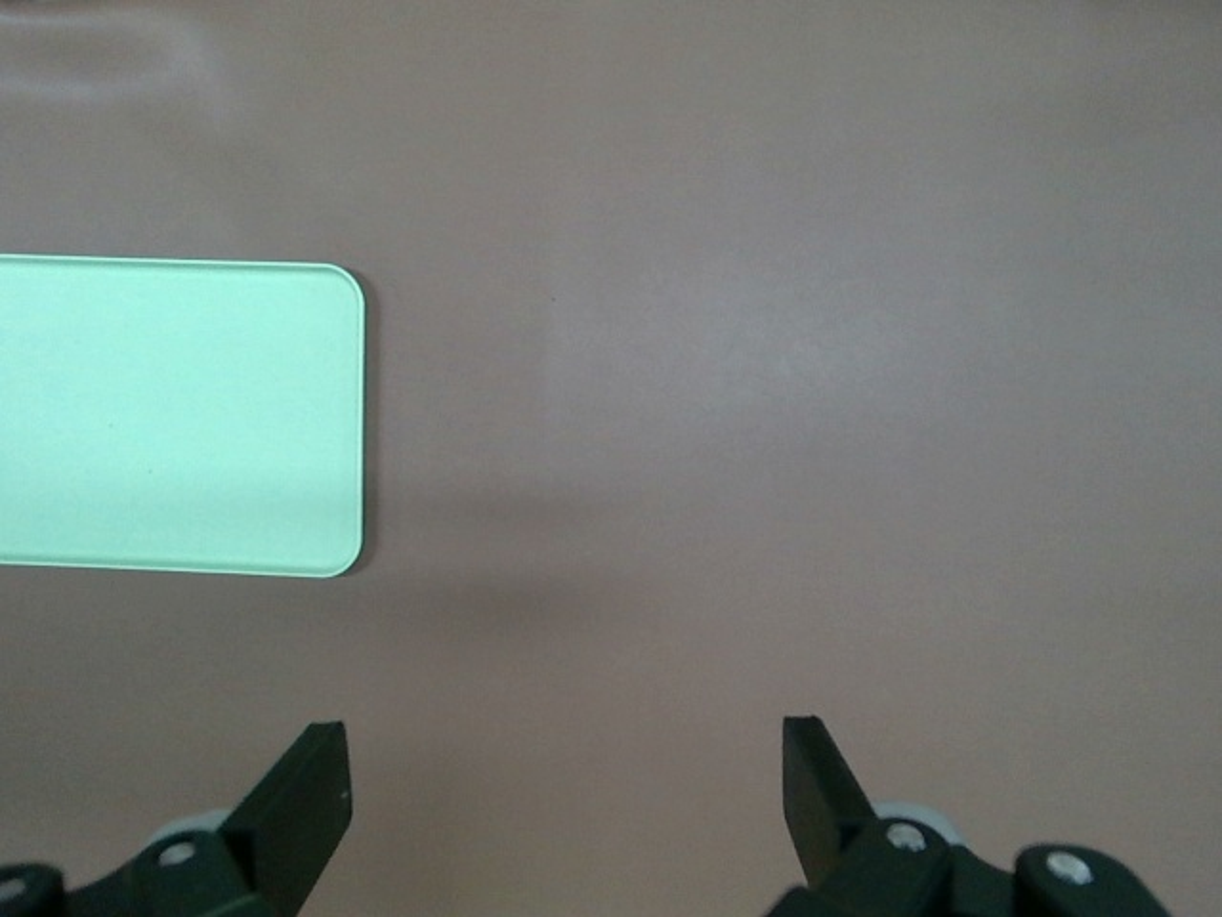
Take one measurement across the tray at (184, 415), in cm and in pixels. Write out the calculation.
Real size ≈ 26.5 cm
Opposite edges: (176, 570), (185, 263)
Size in the image = √((185 - 176)² + (570 - 263)²) = 307 px
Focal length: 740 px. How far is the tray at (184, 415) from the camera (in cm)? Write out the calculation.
Distance = focal length × real size / size in the image = 740 × 26.5 / 307 = 63.9 cm
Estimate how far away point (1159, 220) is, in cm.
59.7
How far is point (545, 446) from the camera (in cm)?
62.8
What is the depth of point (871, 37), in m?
0.594
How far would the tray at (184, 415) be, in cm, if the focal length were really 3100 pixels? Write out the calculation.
Distance = focal length × real size / size in the image = 3100 × 26.5 / 307 = 267.6 cm
